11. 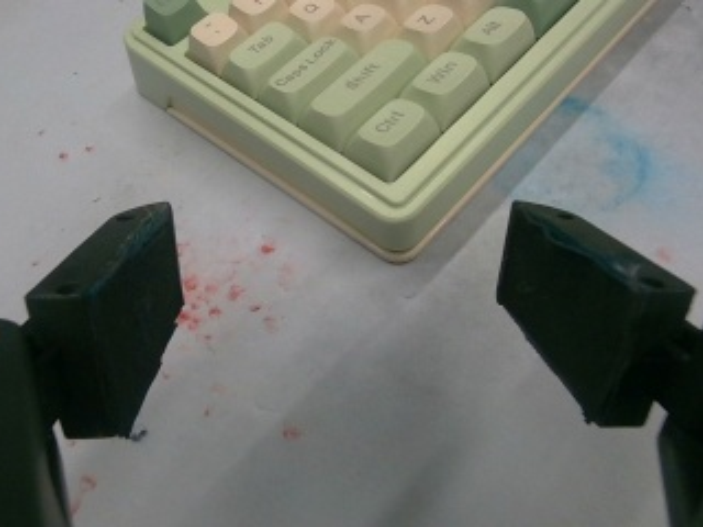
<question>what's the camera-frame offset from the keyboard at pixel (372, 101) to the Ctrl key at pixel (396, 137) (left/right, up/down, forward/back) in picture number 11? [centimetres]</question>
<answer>right 0.5; down 1.3; back 1.0</answer>
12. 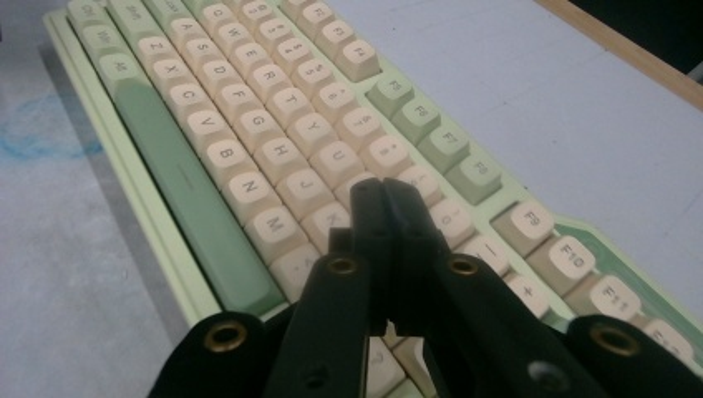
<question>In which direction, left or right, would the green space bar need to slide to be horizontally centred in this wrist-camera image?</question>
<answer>right</answer>
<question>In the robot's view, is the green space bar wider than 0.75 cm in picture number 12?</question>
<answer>Yes.</answer>
